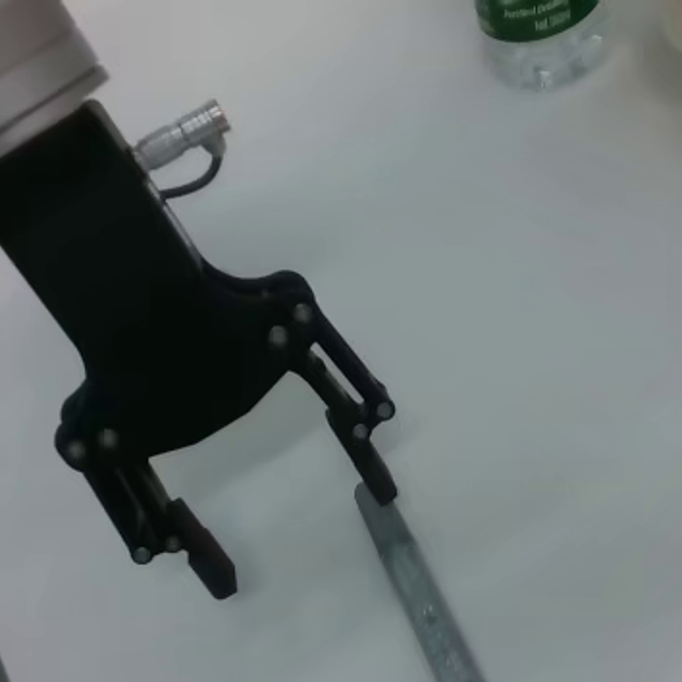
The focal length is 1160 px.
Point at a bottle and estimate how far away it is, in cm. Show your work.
Position in the image: (544, 43)
Edge pixels: (486, 45), (603, 45)
Size in pixels = 603 − 486 = 117 px
Actual size ≈ 5.5 cm
Depth = focal length × actual size ÷ size in pixels = 1160 × 5.5 ÷ 117 = 54.5 cm
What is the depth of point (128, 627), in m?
0.440
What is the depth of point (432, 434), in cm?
45.3
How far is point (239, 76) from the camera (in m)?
0.654
